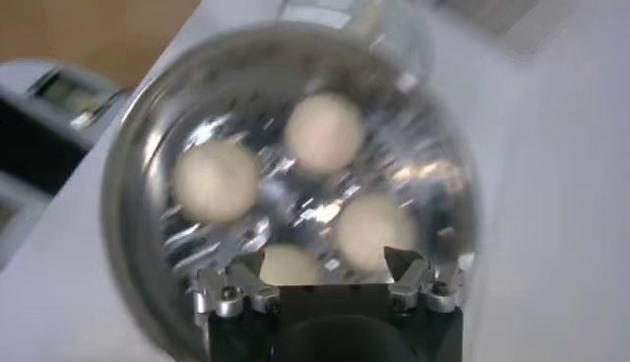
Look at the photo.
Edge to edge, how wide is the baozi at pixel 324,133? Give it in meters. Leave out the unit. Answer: 0.077
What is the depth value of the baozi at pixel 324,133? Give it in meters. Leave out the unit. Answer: 0.311
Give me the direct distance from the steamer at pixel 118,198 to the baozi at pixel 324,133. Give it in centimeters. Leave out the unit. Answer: 17.9
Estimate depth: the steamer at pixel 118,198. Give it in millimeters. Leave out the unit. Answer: 228
